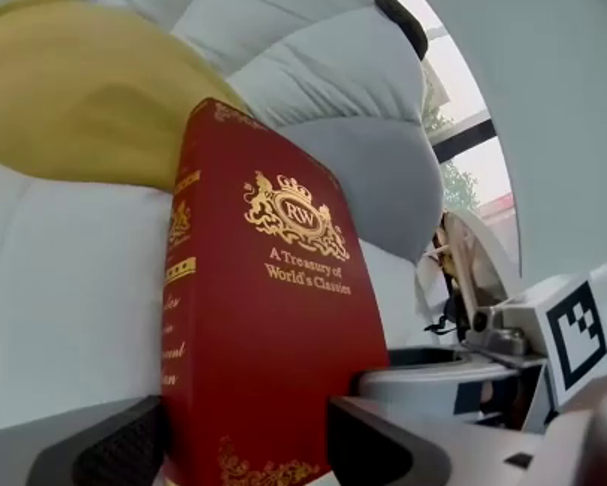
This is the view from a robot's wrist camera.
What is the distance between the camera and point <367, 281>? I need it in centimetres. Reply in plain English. Close to 19.6 centimetres.
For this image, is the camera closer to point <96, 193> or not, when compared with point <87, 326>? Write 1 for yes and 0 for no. 0
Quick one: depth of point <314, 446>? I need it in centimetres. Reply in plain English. 9.3 centimetres or so.
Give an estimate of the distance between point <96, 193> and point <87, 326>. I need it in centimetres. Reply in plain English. It's about 9.1 centimetres.
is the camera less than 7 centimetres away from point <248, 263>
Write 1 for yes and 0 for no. 0
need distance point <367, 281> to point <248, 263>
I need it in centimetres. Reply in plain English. About 12.3 centimetres, straight-line.
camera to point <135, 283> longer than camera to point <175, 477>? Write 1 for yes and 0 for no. 1
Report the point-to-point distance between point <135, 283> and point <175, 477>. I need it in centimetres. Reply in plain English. 11.0 centimetres
